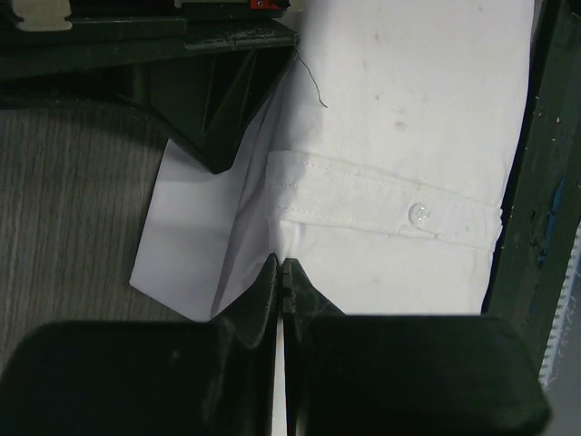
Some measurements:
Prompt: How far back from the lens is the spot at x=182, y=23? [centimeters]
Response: Around 9.1 cm.

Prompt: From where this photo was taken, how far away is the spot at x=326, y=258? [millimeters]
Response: Around 168 mm.

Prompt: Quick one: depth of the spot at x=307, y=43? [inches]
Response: Around 6.0 in.

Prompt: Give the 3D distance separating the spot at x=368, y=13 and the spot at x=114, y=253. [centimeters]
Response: Around 17.4 cm.

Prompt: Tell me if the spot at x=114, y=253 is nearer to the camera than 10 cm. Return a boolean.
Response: False

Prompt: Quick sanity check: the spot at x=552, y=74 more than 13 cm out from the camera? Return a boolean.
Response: True

